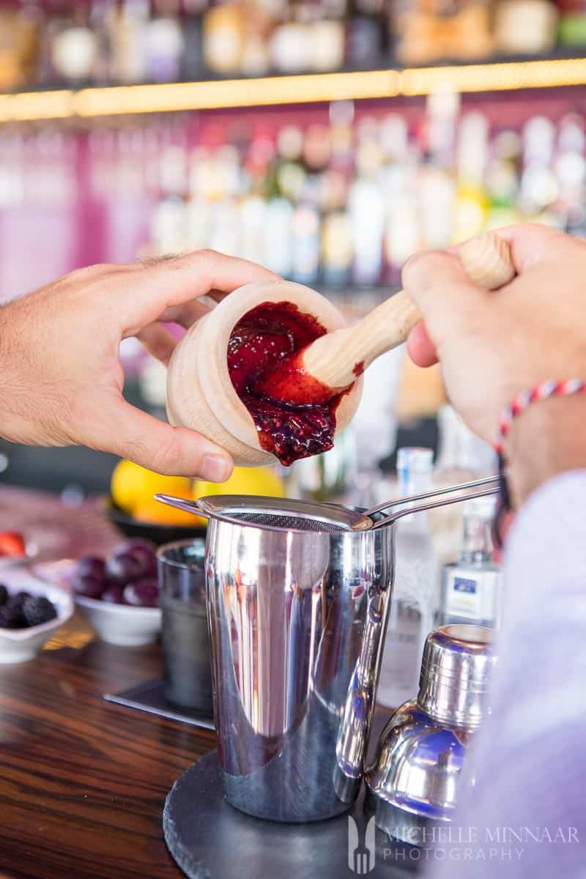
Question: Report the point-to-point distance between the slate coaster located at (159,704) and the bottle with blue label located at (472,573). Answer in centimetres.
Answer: 23.2 cm

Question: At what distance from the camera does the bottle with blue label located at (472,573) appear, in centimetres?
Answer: 99.0 cm

